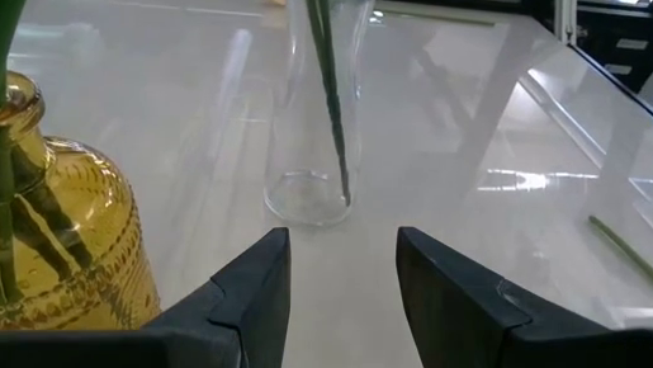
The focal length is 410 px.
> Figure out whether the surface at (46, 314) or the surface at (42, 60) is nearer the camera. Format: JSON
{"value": "surface at (46, 314)"}
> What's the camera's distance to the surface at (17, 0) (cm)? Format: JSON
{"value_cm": 7.5}
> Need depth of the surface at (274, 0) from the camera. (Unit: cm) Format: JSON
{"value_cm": 57.0}
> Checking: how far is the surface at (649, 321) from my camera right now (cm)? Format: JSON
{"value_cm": 22.8}
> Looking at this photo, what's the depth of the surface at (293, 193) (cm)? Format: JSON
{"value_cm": 27.7}
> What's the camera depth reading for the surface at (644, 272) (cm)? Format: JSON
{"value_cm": 25.5}
